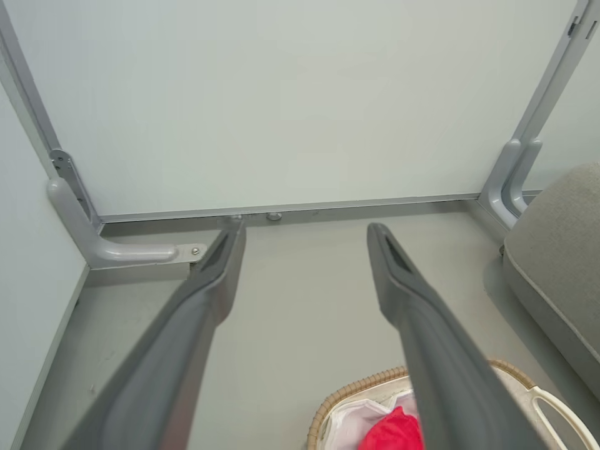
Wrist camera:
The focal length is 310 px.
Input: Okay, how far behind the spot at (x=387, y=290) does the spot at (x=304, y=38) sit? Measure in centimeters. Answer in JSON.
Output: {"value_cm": 38.9}
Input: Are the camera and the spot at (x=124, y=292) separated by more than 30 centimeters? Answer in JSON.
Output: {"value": true}
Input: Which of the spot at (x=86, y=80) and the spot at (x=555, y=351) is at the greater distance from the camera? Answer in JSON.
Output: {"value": "spot at (x=555, y=351)"}
